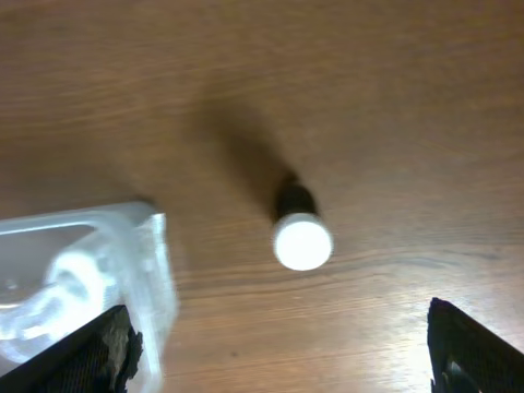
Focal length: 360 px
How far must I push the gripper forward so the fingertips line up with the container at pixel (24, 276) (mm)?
189

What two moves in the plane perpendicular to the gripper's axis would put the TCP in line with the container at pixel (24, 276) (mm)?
left: 223, down: 131

